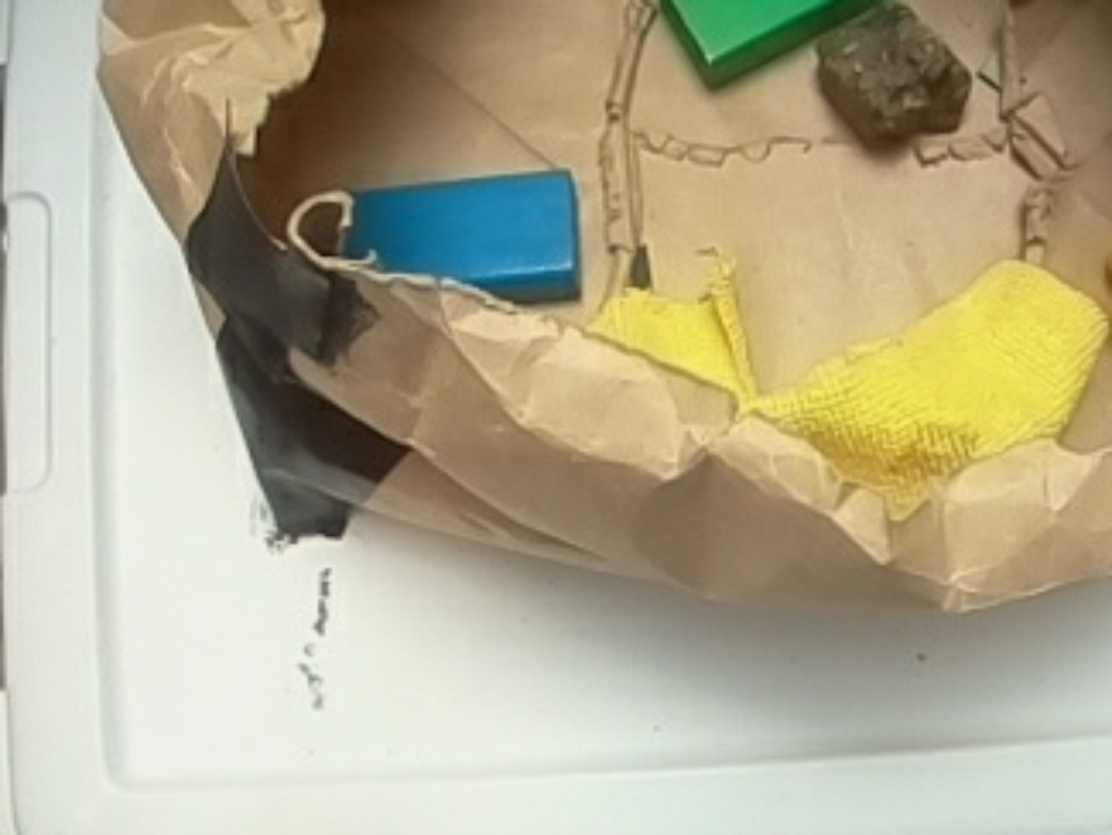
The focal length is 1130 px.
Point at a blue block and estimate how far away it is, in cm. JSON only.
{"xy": [463, 237], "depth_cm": 28.5}
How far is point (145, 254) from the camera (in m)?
0.304
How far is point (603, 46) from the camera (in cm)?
30.5
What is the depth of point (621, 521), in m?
0.196
